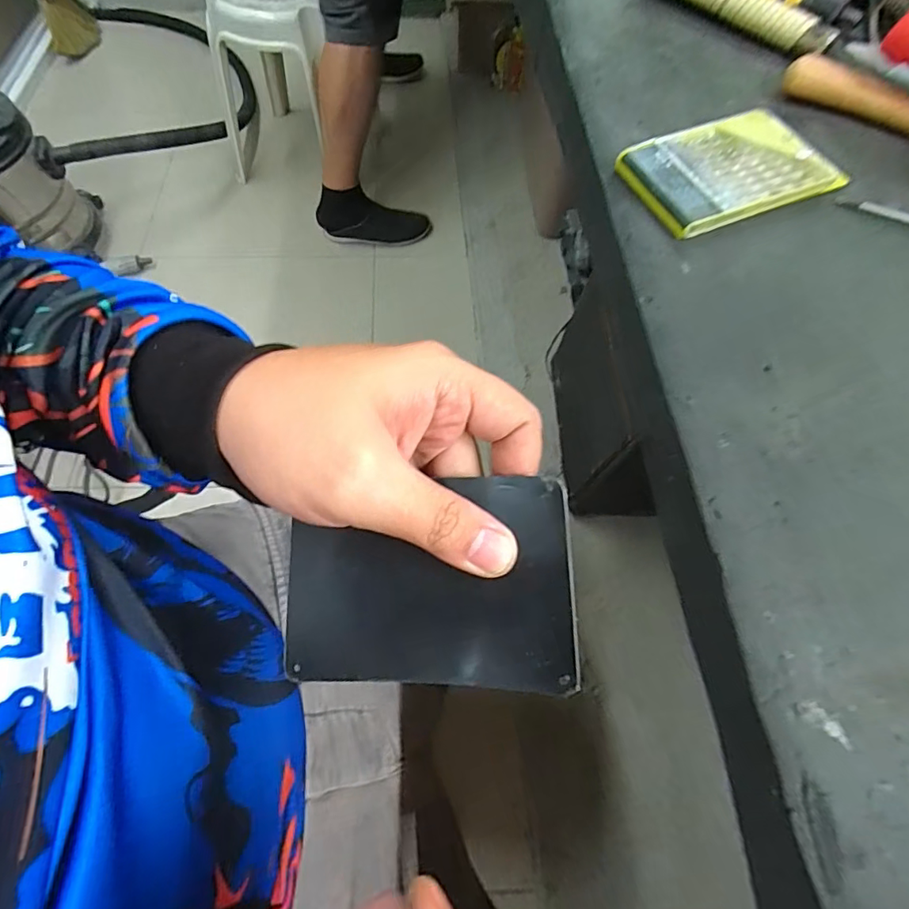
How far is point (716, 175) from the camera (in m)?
0.33
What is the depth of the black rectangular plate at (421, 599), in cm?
17.7
